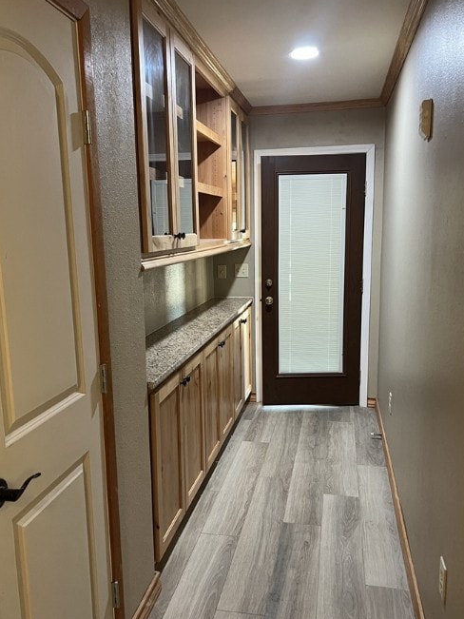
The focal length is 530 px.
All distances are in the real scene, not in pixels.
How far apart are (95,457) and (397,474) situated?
1.87 m

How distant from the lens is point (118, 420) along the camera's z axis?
6.05 ft

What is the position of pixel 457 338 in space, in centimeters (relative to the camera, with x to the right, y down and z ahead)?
(65, 9, 151)

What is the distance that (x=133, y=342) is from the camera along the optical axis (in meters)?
1.98

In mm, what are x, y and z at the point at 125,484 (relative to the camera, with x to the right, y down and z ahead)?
(-394, 645, 1914)

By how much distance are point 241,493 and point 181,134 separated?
2050 mm

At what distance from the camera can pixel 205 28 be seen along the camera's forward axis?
2570 mm

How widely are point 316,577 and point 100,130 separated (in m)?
2.07

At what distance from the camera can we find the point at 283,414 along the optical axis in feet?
14.7

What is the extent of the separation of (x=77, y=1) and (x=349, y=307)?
3.40m

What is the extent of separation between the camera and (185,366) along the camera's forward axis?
2604 mm

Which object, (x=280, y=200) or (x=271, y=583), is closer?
(x=271, y=583)

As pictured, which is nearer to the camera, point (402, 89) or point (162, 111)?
point (162, 111)

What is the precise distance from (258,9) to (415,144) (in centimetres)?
93

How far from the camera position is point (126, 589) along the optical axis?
1.94 m

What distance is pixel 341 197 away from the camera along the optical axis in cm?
435

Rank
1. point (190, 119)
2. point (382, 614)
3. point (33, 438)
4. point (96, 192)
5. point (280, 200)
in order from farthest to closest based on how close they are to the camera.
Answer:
point (280, 200) → point (190, 119) → point (382, 614) → point (96, 192) → point (33, 438)

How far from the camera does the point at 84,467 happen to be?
5.25 feet

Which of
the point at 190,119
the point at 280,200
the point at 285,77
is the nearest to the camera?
the point at 190,119

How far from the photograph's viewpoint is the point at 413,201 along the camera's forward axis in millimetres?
2541

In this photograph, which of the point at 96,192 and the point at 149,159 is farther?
the point at 149,159

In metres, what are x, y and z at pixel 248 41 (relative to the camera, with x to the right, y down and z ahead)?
(0.09, -1.38, 2.76)

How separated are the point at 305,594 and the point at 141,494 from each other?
86 centimetres
